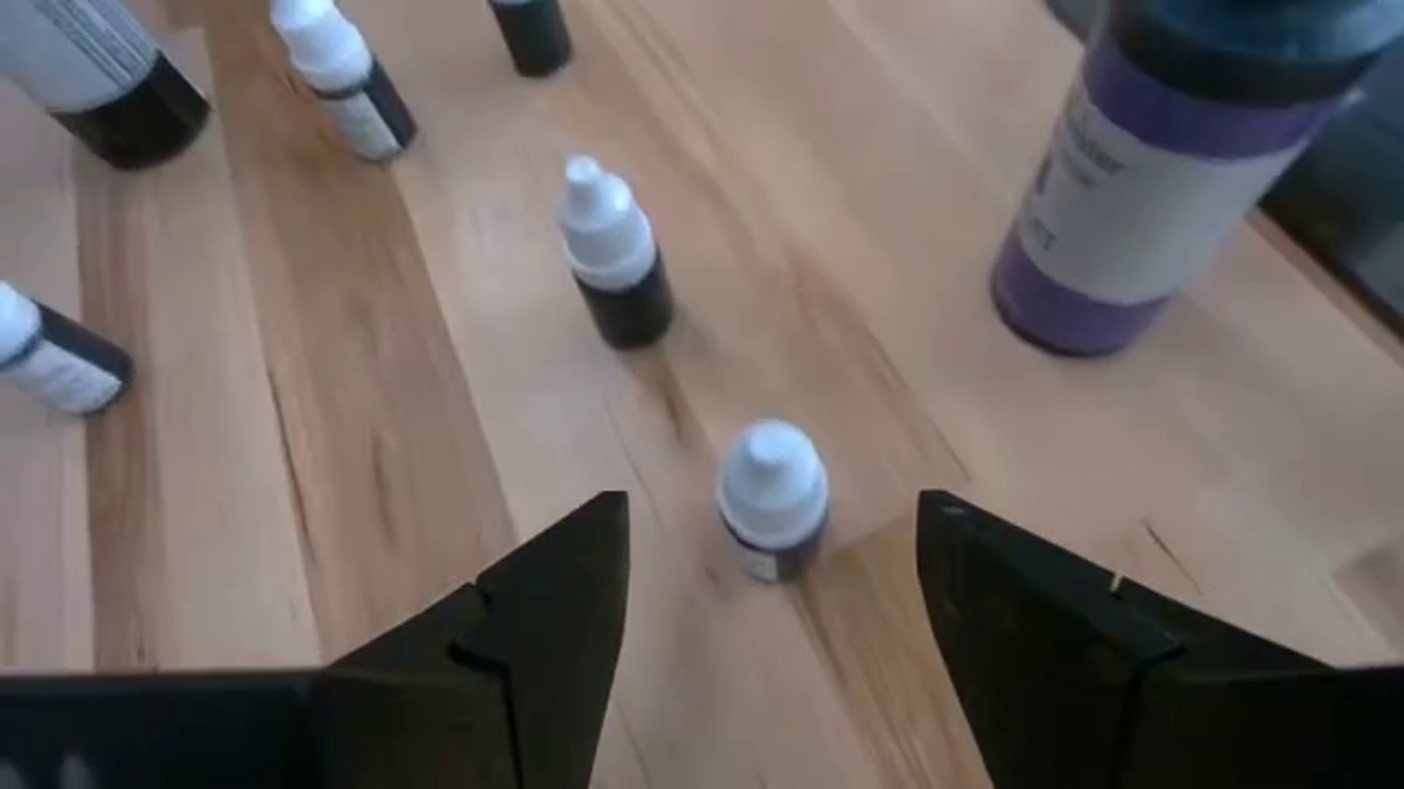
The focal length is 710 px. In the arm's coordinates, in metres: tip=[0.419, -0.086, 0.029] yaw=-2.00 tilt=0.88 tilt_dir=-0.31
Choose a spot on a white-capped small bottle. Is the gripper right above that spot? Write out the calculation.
White-capped small bottle: pixel (773, 478)
Going straight down, the gripper lands at: (781, 520)
Error right in the picture ≈ -0.001 m
Error up in the picture ≈ 0.002 m
Picture right, in the arm's axes = (cos(yaw), sin(yaw)) = (cos(-2.00), sin(-2.00)) = (-0.416, -0.909)
Picture up, in the arm's axes = (-sin(yaw), cos(yaw)) = (0.909, -0.416)
Move = error right × picture right + error up × picture up = -0.001 × (-0.416, -0.909) + 0.002 × (0.909, -0.416) = (0.002, 0.000) m
Target = tip + move = (0.419, -0.086) + (0.002, 0.000) = (0.421, -0.086) m
Distance to move = √(0.002² + 0.000²) = 0.002 m
Lined up (within 0.02 m)? 0.002 < 0.02, so yes
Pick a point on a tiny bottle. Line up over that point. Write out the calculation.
Tiny bottle: pixel (610, 250)
Going straight down, the gripper lands at: (781, 520)
Error right in the picture ≈ -0.029 m
Error up in the picture ≈ 0.051 m
Picture right, in the arm's axes = (cos(yaw), sin(yaw)) = (cos(-2.00), sin(-2.00)) = (-0.416, -0.909)
Picture up, in the arm's axes = (-sin(yaw), cos(yaw)) = (0.909, -0.416)
Move = error right × picture right + error up × picture up = -0.029 × (-0.416, -0.909) + 0.051 × (0.909, -0.416) = (0.058, 0.005) m
Target = tip + move = (0.419, -0.086) + (0.058, 0.005) = (0.477, -0.081) m
Distance to move = √(0.058² + 0.005²) = 0.058 m
Lined up already (within 0.02 m)? 0.058 ≥ 0.02, so no
